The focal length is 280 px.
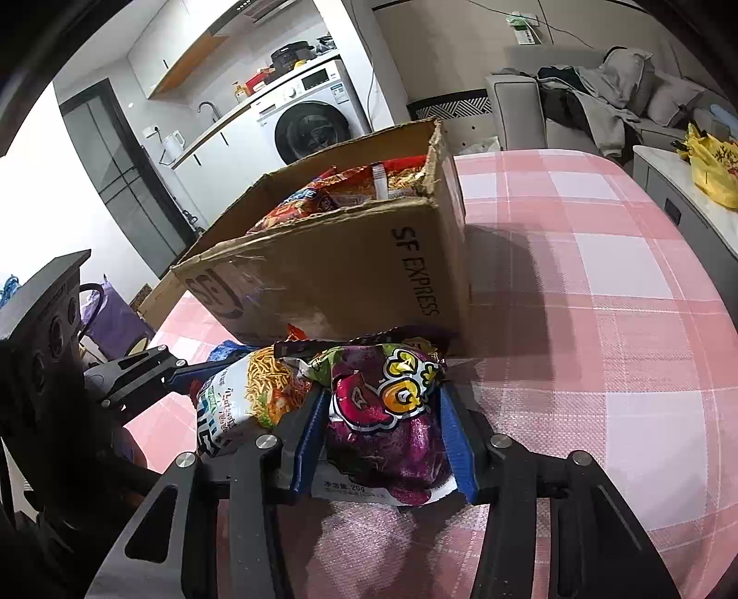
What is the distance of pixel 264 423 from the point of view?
0.112 m

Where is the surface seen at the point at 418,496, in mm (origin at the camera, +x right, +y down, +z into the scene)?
(15, 73, 100)

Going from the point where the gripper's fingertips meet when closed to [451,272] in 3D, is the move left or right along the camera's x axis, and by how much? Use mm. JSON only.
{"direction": "right", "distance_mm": 30}

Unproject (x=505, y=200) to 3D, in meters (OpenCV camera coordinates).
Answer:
(0.148, -0.143, 0.296)

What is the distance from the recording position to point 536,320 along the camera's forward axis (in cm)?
18.1

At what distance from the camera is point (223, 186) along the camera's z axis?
2080mm

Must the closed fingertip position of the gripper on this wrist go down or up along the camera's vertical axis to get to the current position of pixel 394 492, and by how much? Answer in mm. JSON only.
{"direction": "down", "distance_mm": 34}

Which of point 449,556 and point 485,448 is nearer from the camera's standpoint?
point 485,448

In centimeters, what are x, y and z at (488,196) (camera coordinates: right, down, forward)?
(13.2, -15.2, 31.2)

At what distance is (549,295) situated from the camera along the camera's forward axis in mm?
191

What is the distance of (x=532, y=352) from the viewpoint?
0.547 ft

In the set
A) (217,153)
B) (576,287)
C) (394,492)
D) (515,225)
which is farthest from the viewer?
(217,153)

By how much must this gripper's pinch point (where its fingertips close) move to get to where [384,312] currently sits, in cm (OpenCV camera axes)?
(0.0, -4.0, 2.8)

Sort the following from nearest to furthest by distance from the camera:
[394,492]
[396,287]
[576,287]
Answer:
[394,492], [396,287], [576,287]

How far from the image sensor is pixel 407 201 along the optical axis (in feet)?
0.349

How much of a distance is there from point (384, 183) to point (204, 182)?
2793mm

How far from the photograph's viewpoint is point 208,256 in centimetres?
16.4

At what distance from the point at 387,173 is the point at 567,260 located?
172mm

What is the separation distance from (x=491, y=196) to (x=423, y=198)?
26.1 cm

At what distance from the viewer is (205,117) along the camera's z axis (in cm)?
188.7

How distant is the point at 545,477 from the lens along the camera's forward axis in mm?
62

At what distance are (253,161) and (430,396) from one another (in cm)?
237.5

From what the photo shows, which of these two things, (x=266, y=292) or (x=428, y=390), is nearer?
(x=428, y=390)

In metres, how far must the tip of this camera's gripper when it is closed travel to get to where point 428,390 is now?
0.026

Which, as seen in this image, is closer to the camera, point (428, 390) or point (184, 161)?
point (428, 390)

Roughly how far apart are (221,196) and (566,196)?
9.122 feet

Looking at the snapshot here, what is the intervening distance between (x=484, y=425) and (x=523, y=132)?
1490 mm
